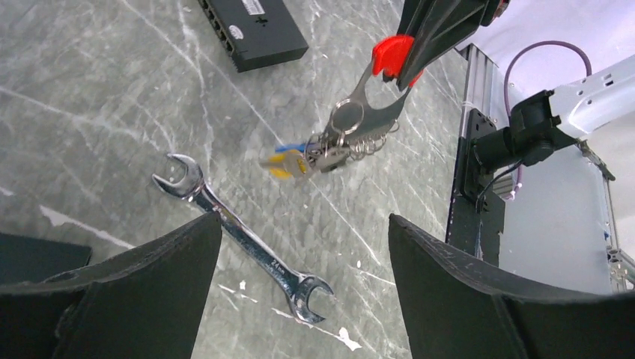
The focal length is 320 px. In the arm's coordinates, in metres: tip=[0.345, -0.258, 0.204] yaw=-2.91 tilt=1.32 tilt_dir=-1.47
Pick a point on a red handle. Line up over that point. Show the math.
Red handle: at (391, 50)
Spot straight below the gripper: (215, 268)
Offset right in the image ≈ 0.049 m
Offset up in the image ≈ 0.112 m
Image right, in the arm's axes = (cos(yaw), sin(yaw)) = (cos(-2.91), sin(-2.91)) = (-0.973, -0.230)
Image up, in the arm's axes = (-sin(yaw), cos(yaw)) = (0.230, -0.973)
Move = offset right · image right + offset up · image up = 0.049 · (-0.973, -0.230) + 0.112 · (0.230, -0.973) = (-0.022, -0.120) m
New position = tip + move = (0.345, -0.258) + (-0.022, -0.120) = (0.323, -0.378) m
Distance to move = √((-0.022)² + (-0.120)²) = 0.122 m
Lined up before moving (within 0.02 m)? 0.122 ≥ 0.02, so no
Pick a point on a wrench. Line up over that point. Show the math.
Wrench: at (190, 190)
Spot straight below the gripper: (215, 268)
Offset right in the image ≈ -0.034 m
Offset up in the image ≈ 0.068 m
Image right, in the arm's axes = (cos(yaw), sin(yaw)) = (cos(-2.91), sin(-2.91)) = (-0.973, -0.230)
Image up, in the arm's axes = (-sin(yaw), cos(yaw)) = (0.230, -0.973)
Move = offset right · image right + offset up · image up = -0.034 · (-0.973, -0.230) + 0.068 · (0.230, -0.973) = (0.049, -0.058) m
New position = tip + move = (0.345, -0.258) + (0.049, -0.058) = (0.394, -0.316) m
Distance to move = √(0.049² + (-0.058)²) = 0.076 m
Lined up before moving (within 0.02 m)? 0.076 ≥ 0.02, so no
